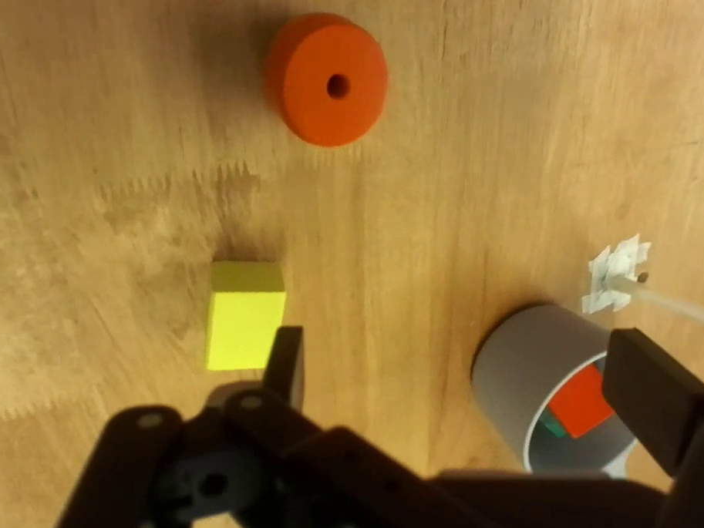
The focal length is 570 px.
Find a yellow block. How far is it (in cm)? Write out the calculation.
Pixel: (247, 284)
Endpoints: (242, 368), (250, 262)
Apparent span = sqrt((250 - 242)**2 + (368 - 262)**2) = 106 px
Actual span ~ 4.2 cm
Depth = focal length * actual span / apparent span = 570 * 4.2 / 106 = 22.6 cm
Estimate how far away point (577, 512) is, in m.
0.09
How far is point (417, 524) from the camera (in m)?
0.07
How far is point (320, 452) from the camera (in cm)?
9.2
